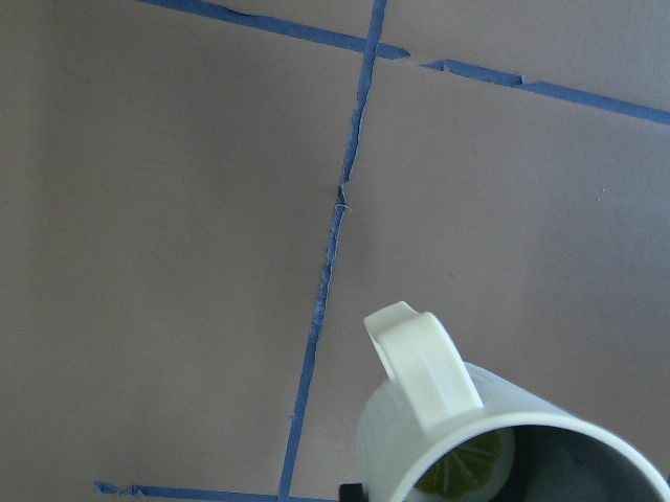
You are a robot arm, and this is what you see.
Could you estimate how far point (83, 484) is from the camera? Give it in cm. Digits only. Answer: 41.2
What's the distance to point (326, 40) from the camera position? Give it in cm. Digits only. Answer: 36.3
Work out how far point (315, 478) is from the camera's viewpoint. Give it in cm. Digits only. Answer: 43.9
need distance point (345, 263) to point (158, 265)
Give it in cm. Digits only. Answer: 14.9
